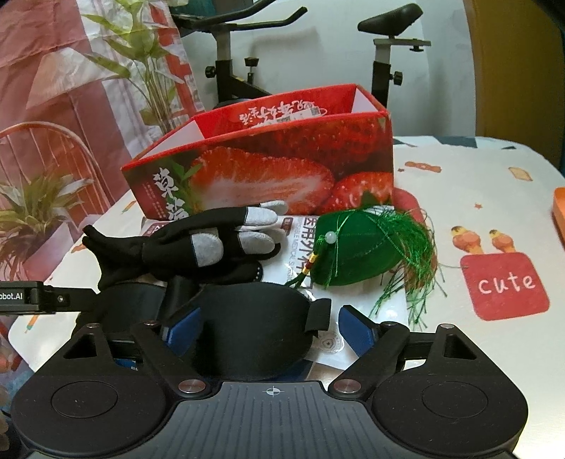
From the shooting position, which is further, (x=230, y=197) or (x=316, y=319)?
(x=230, y=197)

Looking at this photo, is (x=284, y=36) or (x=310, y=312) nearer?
(x=310, y=312)

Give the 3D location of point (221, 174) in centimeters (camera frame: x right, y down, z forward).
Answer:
(-5.0, -7.5, 26.3)

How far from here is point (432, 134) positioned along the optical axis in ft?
3.263

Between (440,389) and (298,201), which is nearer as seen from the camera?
(440,389)

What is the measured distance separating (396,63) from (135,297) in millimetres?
1252

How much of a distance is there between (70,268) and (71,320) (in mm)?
158

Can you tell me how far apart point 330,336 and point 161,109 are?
79.6 centimetres

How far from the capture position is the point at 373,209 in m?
0.249

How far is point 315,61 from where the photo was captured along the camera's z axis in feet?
3.115

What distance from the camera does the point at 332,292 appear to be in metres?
0.190

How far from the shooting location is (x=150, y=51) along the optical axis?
0.582 metres

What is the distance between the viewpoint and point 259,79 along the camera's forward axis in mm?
1077

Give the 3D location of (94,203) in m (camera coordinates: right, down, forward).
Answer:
(-0.414, -0.102, 0.519)

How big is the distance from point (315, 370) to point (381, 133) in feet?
0.655

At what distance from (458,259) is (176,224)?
0.860 feet

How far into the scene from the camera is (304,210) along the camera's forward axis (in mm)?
274

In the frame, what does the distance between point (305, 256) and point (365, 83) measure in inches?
43.65

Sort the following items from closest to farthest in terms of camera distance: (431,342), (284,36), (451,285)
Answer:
(431,342), (451,285), (284,36)

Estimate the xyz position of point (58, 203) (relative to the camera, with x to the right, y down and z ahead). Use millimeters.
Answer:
(-449, -93, 422)

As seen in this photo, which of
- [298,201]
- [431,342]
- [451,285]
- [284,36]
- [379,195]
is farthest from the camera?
[284,36]

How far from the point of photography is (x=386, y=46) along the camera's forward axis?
24.44 inches

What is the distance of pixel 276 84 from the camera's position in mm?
1073
